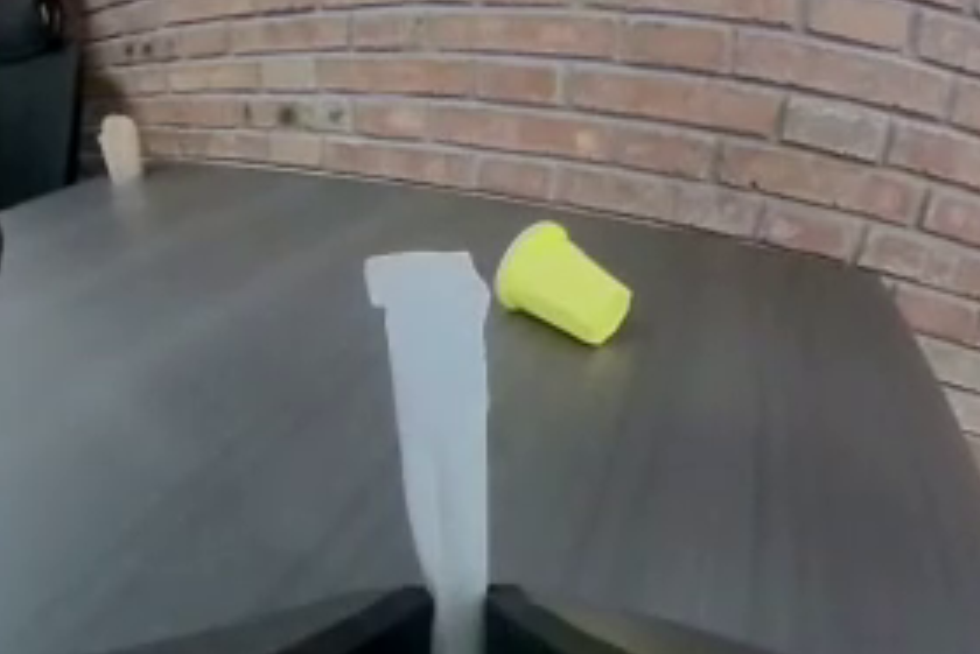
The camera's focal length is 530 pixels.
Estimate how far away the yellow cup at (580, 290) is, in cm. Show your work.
Real size: about 9.3 cm
Endpoints: (505, 253), (627, 314)
Size in pixels = sqrt((627 - 505)^2 + (314 - 253)^2) = 136 px
Distance from the camera = focal length * real size / size in pixels = 530 * 9.3 / 136 = 36.2 cm
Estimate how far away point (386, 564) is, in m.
0.217
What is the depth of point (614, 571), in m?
0.213
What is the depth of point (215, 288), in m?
0.437
